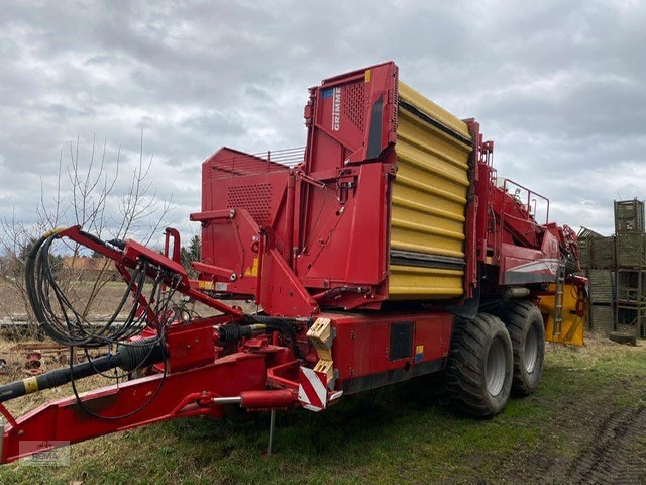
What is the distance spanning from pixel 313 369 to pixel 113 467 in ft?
5.51

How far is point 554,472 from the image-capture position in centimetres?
434

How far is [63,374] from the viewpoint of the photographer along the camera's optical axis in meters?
3.22

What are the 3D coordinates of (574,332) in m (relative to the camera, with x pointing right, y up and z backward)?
(4.64, -1.66, -9.48)

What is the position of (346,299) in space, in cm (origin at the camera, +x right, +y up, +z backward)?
(20, -49, -438)

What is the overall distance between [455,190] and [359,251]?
5.85ft

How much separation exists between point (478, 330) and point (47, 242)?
425cm

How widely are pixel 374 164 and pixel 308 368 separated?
1709 millimetres

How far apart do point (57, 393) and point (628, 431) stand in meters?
6.29

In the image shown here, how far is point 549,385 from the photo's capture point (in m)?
7.58

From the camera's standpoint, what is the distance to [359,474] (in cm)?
397

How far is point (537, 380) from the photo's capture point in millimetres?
7215

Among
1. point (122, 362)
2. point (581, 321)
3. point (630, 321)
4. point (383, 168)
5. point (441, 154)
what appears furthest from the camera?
point (630, 321)

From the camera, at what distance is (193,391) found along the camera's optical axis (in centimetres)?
371

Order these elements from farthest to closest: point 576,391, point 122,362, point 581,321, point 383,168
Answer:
point 581,321 > point 576,391 > point 383,168 > point 122,362

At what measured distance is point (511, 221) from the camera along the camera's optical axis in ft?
23.2

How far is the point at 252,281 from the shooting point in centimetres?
488

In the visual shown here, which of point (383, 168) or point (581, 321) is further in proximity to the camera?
point (581, 321)

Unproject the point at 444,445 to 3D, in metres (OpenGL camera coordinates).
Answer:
(1.13, -1.88, -4.75)

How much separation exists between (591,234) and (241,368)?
49.4 feet

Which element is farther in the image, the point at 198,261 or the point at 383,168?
the point at 198,261

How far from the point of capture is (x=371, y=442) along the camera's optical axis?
183 inches

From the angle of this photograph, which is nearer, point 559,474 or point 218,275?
point 559,474
